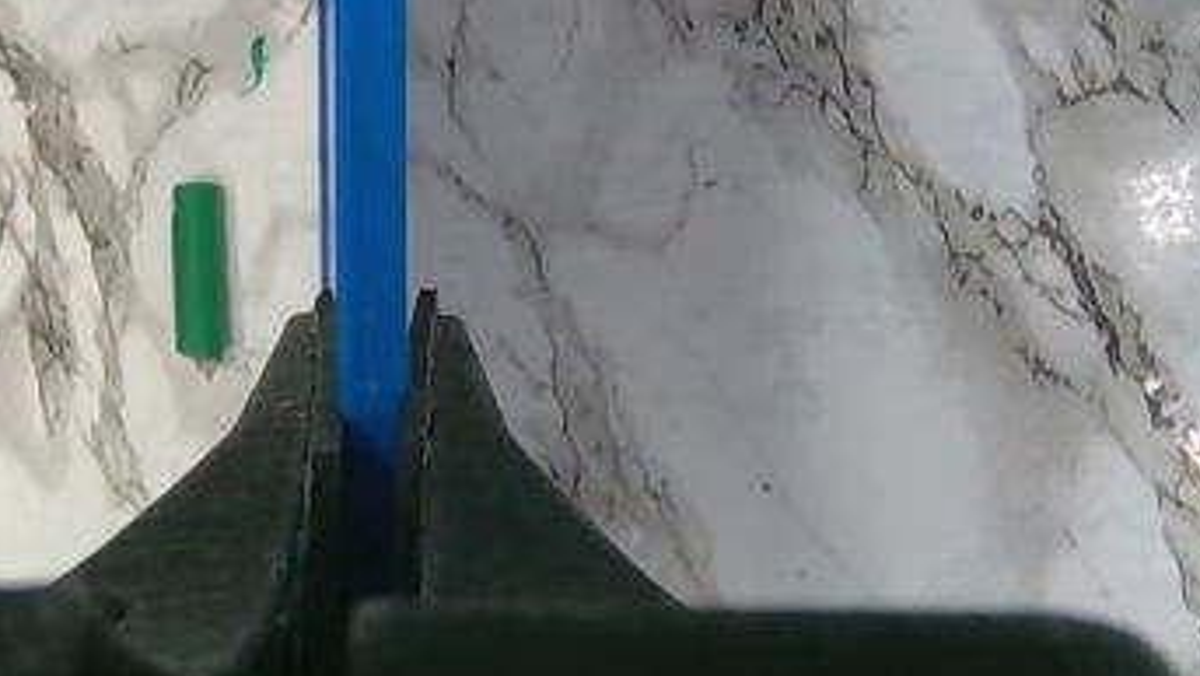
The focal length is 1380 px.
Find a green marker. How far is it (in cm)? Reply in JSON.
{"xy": [201, 204], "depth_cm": 33.1}
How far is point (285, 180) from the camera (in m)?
0.33
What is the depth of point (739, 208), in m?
0.28
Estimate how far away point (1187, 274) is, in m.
0.25
